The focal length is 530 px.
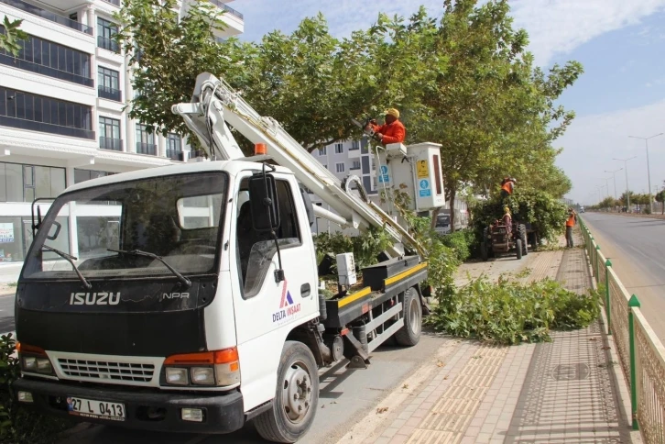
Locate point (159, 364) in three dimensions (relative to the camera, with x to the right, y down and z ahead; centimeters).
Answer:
(-114, 94, 349)

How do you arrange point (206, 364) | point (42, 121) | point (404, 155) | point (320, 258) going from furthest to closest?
point (42, 121) → point (404, 155) → point (320, 258) → point (206, 364)

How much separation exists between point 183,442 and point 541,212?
1974 centimetres

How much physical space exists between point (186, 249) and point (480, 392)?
3.48m

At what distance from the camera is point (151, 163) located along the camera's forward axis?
3162 centimetres

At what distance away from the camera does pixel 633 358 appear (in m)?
4.49

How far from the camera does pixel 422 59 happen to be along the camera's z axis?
38.2ft

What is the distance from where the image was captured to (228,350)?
344cm

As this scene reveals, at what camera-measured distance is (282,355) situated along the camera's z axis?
4051 millimetres

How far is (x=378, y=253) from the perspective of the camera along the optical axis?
25.4 feet

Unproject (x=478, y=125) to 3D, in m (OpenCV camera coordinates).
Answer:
(4.74, -3.14, 17.19)

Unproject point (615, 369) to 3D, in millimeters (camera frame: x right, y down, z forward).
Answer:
(3129, 1628, 5863)

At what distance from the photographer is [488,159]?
1842cm

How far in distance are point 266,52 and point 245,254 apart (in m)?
5.81

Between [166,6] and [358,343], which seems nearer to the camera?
[358,343]

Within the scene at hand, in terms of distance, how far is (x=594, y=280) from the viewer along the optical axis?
12445mm

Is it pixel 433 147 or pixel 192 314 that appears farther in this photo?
pixel 433 147

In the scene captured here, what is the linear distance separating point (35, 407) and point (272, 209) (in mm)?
2272

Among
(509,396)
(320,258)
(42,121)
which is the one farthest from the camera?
(42,121)

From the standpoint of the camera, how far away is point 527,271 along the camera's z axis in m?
11.2

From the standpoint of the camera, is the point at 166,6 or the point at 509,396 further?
the point at 166,6

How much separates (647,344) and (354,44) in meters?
7.00

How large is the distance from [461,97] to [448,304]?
9.51 metres
